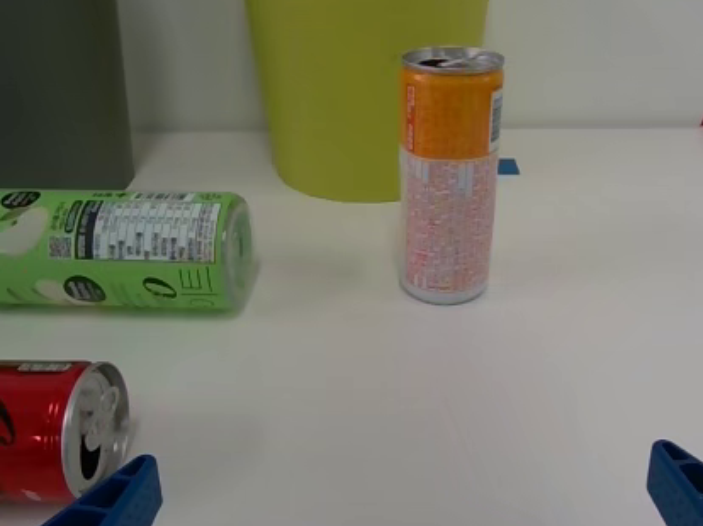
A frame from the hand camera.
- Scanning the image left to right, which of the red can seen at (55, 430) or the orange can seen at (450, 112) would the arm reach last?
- The orange can
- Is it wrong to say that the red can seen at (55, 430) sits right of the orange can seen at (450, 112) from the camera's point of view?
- Yes
